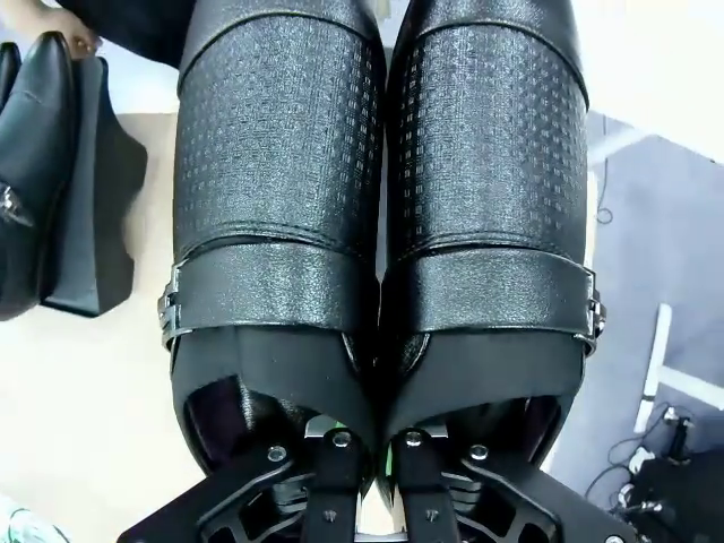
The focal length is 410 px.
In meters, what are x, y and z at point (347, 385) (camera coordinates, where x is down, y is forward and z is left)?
(0.028, 0.106, 0.004)

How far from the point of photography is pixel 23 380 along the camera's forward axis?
0.412 metres

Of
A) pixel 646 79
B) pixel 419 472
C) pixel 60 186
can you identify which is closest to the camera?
pixel 419 472

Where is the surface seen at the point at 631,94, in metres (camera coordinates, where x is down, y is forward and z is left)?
(-0.217, 0.370, -0.315)

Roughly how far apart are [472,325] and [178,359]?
8.3cm

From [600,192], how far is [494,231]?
1385mm

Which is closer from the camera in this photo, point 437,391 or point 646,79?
point 437,391

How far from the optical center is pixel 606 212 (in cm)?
121.8

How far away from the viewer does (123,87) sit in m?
0.419

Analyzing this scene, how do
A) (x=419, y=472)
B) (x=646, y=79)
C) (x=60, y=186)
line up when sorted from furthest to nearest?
(x=646, y=79) → (x=60, y=186) → (x=419, y=472)

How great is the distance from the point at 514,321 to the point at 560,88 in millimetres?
75

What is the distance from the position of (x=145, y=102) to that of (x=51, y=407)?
413mm

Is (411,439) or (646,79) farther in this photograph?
(646,79)

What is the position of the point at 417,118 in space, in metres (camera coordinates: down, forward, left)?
(-0.049, 0.116, -0.017)

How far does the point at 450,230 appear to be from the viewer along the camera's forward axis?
0.107 meters

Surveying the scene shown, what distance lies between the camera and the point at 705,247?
1.221m

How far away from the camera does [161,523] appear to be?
0.073m

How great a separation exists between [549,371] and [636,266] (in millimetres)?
1455

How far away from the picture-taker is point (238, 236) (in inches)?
4.10

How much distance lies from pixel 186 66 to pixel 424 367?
12.0cm

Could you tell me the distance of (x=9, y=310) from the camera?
0.282 metres

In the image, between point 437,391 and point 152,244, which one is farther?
point 152,244

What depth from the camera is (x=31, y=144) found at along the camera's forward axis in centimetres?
25.5
